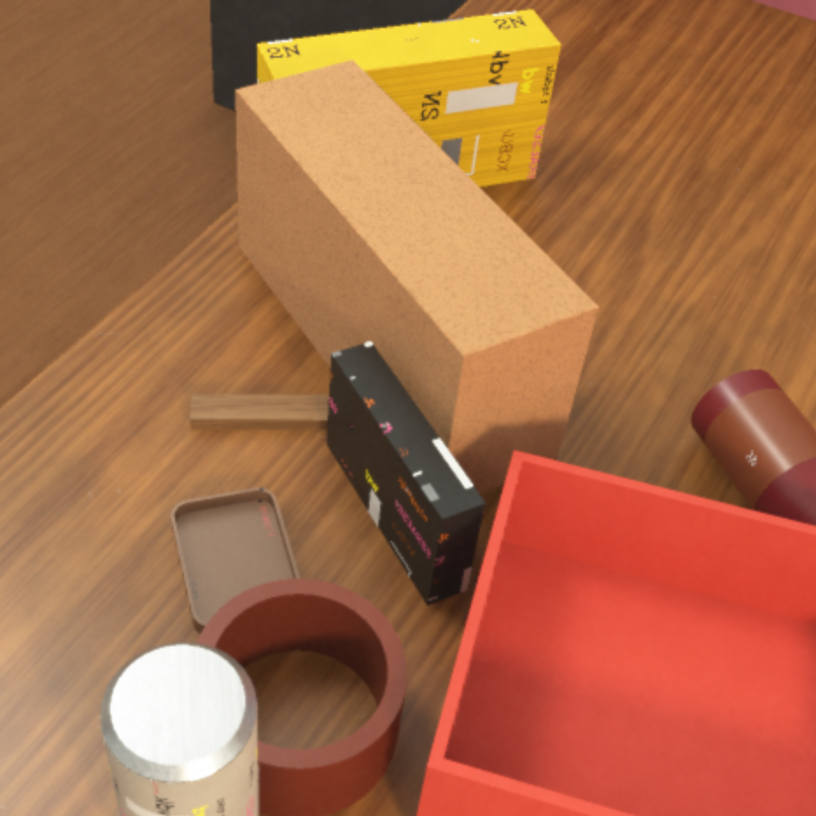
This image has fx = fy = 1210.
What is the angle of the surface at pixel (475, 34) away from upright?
90 deg
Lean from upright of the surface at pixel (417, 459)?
89 deg
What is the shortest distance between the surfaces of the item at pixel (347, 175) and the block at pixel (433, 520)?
0.7cm
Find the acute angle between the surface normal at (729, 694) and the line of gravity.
0 deg
